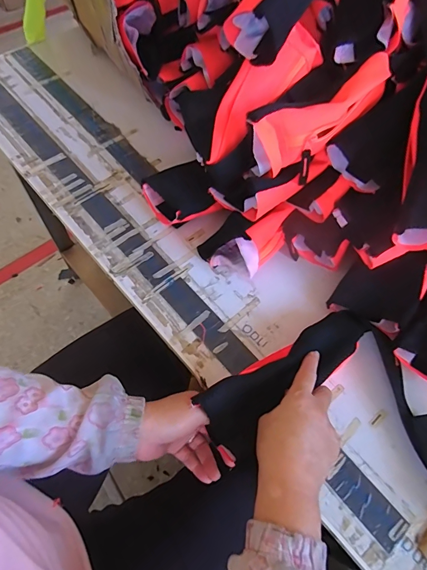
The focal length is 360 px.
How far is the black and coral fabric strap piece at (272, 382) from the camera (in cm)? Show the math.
Opposite edges: (206, 429), (370, 328)
True size ≈ 22.4 cm
Apparent size = √((370 − 206)² + (429 − 328)²) = 193 px
Depth = focal length × true size / apparent size = 360 × 22.4 / 193 = 41.8 cm
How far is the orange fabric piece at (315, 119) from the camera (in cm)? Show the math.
Opposite edges: (253, 154), (389, 61)
True size ≈ 21.1 cm
Apparent size = √((389 − 253)² + (154 − 61)²) = 165 px
Depth = focal length × true size / apparent size = 360 × 21.1 / 165 = 46.0 cm
